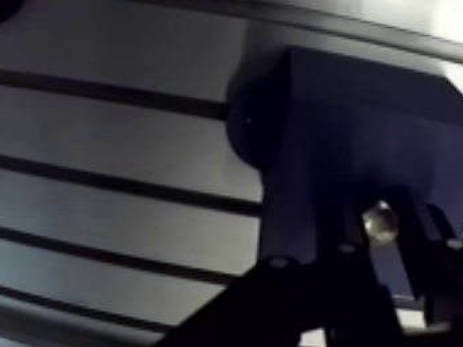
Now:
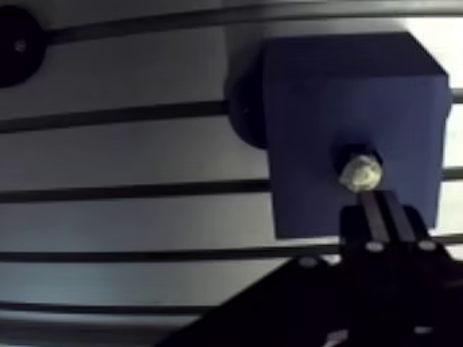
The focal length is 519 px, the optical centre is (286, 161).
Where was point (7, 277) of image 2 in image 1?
out of view
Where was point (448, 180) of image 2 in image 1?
hidden
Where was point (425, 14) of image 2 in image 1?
[457, 60]
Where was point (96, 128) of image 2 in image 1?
[61, 97]
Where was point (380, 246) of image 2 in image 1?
on the gripper
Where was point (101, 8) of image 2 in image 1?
out of view
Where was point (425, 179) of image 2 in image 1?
hidden
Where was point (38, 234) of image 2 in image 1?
out of view
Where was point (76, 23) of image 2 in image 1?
out of view
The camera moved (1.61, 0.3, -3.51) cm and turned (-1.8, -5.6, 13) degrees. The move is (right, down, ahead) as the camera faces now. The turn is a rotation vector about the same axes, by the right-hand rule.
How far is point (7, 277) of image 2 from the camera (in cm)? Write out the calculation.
In image 1: out of view, so can't triangulate
Depth ≈ 33.8 cm
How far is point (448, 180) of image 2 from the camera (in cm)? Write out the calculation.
In image 1: hidden, so can't triangulate
Depth ≈ 30.2 cm
